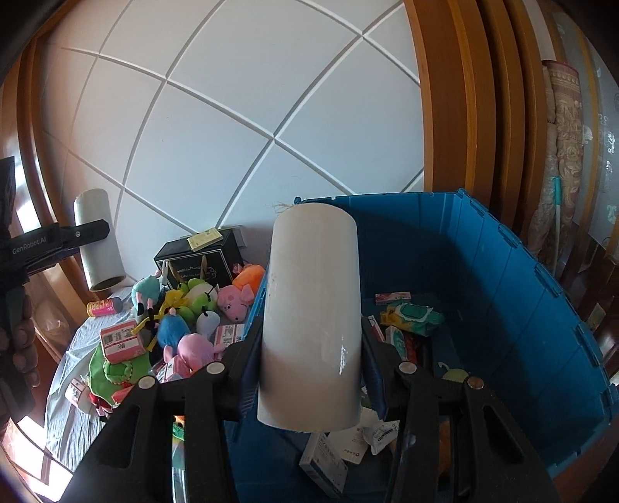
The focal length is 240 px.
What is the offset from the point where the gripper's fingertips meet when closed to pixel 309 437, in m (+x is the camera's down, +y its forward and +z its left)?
(0.229, 0.162, 0.000)

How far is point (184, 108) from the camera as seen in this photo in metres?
0.543

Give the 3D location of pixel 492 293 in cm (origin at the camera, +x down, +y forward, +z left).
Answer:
(5.8, 34.3, -34.1)

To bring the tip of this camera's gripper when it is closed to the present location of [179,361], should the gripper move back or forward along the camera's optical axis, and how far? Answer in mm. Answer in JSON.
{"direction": "forward", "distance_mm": 297}

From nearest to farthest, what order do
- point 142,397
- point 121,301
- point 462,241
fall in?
point 142,397 < point 462,241 < point 121,301

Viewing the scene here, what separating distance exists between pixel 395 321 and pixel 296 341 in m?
0.502

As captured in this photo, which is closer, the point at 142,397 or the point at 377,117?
the point at 142,397

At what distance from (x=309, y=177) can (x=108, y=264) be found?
24.36 inches

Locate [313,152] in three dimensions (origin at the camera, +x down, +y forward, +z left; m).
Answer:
(-0.324, 0.650, -0.015)

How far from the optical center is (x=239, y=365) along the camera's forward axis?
7.7 cm

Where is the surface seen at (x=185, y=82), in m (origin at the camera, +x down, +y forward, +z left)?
(-0.544, 0.494, 0.373)

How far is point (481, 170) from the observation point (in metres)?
0.508

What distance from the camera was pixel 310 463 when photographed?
0.769ft

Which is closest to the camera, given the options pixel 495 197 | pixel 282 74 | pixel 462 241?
pixel 462 241

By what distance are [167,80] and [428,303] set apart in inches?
40.77

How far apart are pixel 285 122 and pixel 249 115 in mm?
110

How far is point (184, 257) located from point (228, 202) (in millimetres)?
231

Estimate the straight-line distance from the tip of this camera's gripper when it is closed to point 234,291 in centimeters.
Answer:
58.9

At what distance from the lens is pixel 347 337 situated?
93 millimetres

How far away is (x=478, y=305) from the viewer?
1.284 feet

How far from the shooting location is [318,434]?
0.292 meters

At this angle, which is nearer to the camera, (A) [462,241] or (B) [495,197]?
(A) [462,241]

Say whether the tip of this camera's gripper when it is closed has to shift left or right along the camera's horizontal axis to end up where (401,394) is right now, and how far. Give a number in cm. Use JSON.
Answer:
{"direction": "right", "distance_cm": 3.0}

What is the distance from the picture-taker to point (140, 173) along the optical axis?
0.647 m

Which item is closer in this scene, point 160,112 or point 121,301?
point 160,112

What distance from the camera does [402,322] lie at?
515 mm

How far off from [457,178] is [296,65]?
1.859 feet
